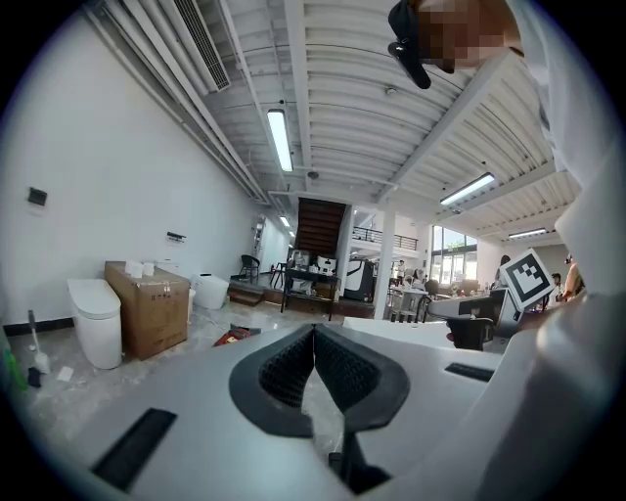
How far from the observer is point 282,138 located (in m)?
1.628

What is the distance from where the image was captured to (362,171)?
2.561 m

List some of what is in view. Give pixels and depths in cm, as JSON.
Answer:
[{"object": "canister", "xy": [234, 336], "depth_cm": 83.2}]

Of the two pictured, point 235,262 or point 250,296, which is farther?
point 235,262

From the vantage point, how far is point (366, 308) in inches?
121.99

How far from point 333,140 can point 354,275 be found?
296.7 centimetres

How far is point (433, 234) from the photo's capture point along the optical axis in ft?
15.422

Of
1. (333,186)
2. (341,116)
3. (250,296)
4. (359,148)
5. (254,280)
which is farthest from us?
(254,280)

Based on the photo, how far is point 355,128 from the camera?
165.5cm

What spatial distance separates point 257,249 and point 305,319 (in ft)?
9.347

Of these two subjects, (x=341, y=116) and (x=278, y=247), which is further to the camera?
(x=278, y=247)

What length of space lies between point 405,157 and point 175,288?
11.147 ft

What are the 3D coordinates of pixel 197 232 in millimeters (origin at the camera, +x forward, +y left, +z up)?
(2098, 1907, 330)

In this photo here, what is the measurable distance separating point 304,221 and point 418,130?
3576 millimetres

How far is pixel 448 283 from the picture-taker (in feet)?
13.164

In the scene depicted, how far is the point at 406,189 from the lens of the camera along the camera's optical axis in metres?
2.534

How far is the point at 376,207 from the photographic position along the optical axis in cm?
336.4

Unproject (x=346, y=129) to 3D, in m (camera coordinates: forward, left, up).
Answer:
(1.702, -0.491, 1.723)
